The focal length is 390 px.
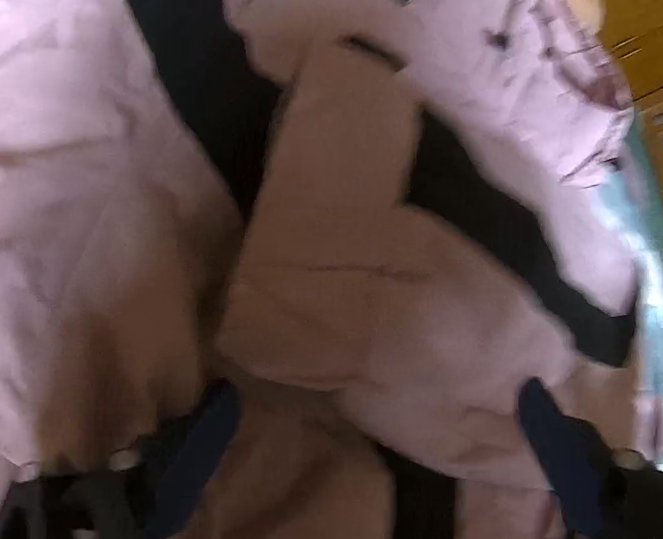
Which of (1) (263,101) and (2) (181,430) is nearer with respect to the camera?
(2) (181,430)

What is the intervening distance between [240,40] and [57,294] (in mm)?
123

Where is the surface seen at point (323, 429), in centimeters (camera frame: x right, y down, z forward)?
(-0.4, 5.7, 13.1)

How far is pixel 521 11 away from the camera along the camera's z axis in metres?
0.239

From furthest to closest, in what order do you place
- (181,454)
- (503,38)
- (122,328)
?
(503,38) → (122,328) → (181,454)

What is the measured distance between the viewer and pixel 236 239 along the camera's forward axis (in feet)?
0.419

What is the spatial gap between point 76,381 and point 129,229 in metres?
0.044

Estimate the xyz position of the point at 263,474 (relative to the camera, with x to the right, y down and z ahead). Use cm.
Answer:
(-2.4, 6.7, 11.3)

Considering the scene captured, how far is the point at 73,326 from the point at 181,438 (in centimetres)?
4.2

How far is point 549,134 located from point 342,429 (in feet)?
0.932

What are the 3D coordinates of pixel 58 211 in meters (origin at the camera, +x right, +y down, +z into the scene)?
(-0.077, -0.016, 0.087)

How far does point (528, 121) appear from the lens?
0.867 feet

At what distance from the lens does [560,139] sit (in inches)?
10.88

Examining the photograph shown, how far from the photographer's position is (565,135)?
0.277 meters

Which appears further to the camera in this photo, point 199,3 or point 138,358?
point 199,3

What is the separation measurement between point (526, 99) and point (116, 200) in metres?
0.296

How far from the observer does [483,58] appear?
0.777ft

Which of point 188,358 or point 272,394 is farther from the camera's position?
point 272,394

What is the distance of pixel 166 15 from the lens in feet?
0.390

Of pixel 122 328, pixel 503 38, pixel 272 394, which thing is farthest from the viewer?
pixel 503 38

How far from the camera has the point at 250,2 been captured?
0.150 m

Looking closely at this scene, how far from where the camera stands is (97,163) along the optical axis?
3.80 inches

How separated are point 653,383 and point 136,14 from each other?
2.273ft
